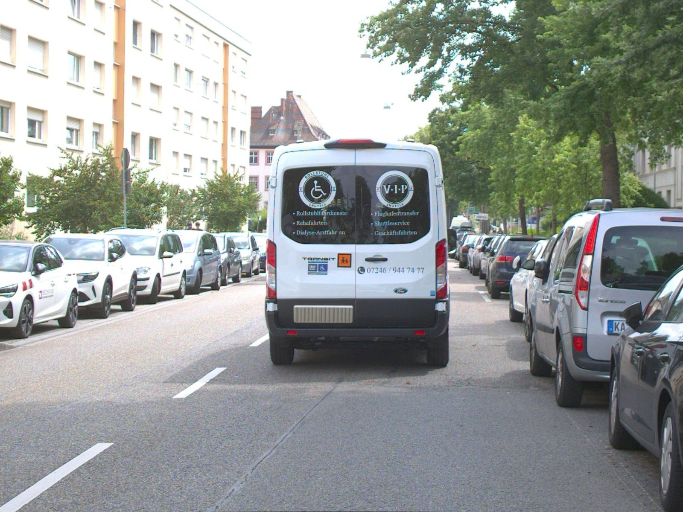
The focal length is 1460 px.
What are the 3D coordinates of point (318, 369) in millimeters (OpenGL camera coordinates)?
(-249, -1219, -15825)

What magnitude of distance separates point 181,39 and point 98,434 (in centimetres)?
6938

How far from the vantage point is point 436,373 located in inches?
611

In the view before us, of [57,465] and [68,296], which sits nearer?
[57,465]

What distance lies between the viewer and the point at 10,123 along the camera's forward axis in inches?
2112

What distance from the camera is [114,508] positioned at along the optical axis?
26.0ft

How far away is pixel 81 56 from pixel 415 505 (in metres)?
55.7

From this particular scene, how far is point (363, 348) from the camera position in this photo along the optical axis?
53.0 ft

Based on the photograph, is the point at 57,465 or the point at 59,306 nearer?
the point at 57,465

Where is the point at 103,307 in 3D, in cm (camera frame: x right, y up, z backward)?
(-436, -93, -2667)

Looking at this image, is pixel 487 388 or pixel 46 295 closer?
pixel 487 388

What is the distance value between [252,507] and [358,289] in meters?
7.29

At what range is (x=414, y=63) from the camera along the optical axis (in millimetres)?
50996

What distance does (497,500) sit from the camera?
818 cm

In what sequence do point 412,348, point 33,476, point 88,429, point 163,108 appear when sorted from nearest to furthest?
point 33,476 → point 88,429 → point 412,348 → point 163,108

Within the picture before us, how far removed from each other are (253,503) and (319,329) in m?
7.12

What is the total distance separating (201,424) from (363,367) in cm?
506

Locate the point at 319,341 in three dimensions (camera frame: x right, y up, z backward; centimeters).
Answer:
(-22, -87, -1501)

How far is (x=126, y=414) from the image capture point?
12.1 metres

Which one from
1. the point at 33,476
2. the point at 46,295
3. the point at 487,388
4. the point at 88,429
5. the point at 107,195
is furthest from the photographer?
the point at 107,195

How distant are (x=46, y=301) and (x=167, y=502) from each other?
14612 millimetres

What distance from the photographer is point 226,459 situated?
30.7 feet

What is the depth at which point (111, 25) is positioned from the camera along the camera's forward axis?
66609 mm
